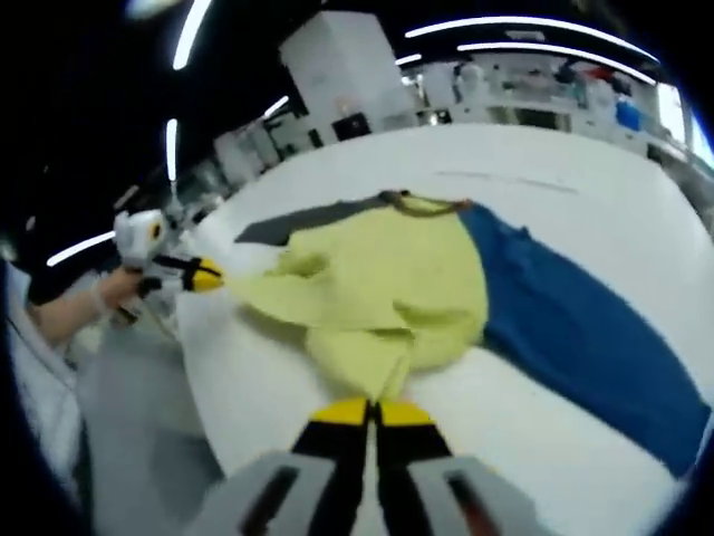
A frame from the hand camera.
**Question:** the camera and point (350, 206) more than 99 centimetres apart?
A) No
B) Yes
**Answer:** A

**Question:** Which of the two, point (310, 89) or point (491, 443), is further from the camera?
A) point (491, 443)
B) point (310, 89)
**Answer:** B

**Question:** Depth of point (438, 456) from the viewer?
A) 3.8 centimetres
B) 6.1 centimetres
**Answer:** B

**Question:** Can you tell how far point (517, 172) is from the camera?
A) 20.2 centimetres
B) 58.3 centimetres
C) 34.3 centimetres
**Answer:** C

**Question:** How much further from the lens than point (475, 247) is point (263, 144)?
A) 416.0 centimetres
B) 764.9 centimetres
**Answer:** A

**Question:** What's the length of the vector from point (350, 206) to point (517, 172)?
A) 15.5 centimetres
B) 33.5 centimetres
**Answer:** B

